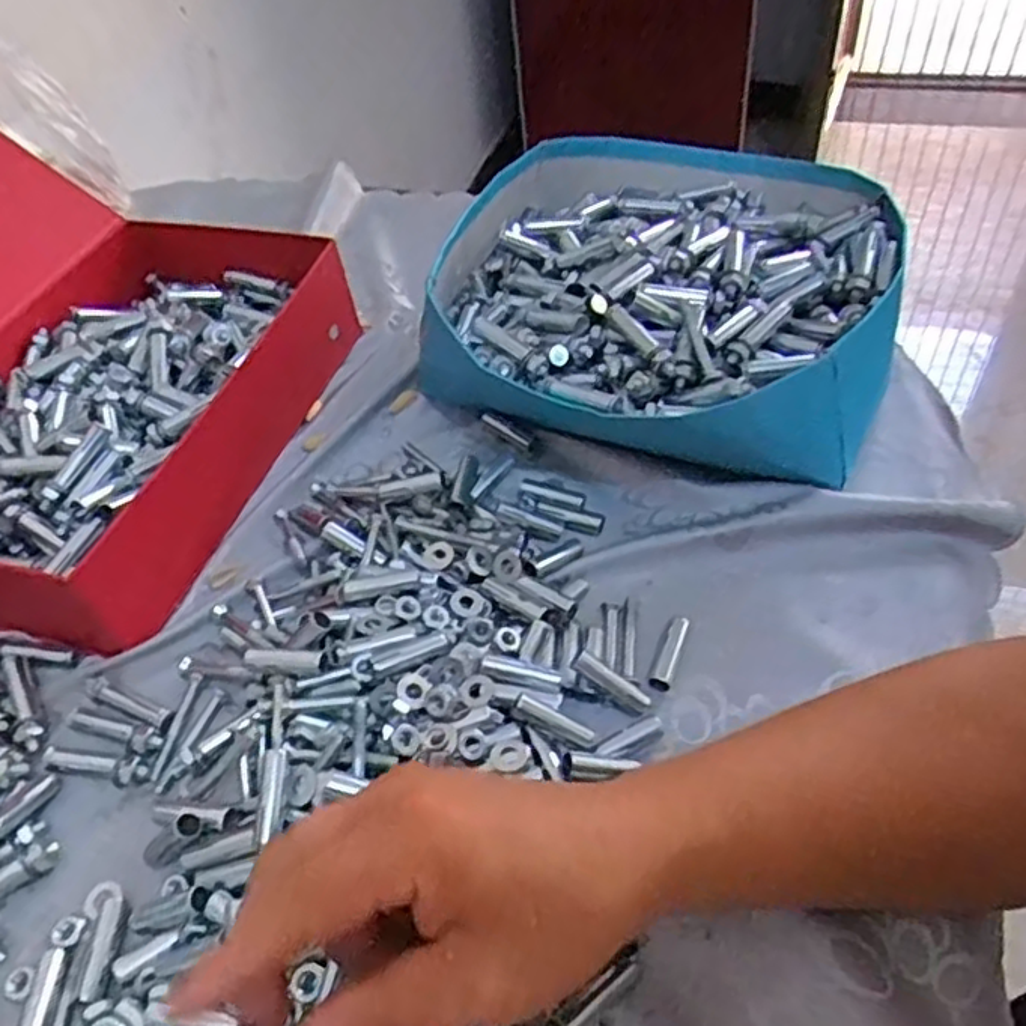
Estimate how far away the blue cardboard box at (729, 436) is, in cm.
55.2
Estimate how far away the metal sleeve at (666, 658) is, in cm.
42.0
